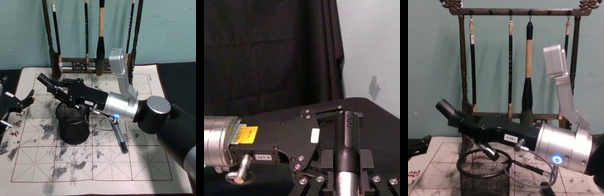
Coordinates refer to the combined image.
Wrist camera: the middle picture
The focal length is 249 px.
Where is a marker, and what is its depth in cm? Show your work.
Pixel: (347, 148)
Edges: (334, 159), (359, 159)
Apparent span = 359 - 334 = 25 px
True span ~ 1.7 cm
Depth = focal length * true span / apparent span = 249 * 1.7 / 25 = 16.9 cm
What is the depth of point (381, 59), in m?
0.639
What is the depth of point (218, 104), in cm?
77.6
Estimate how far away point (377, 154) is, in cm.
44.0
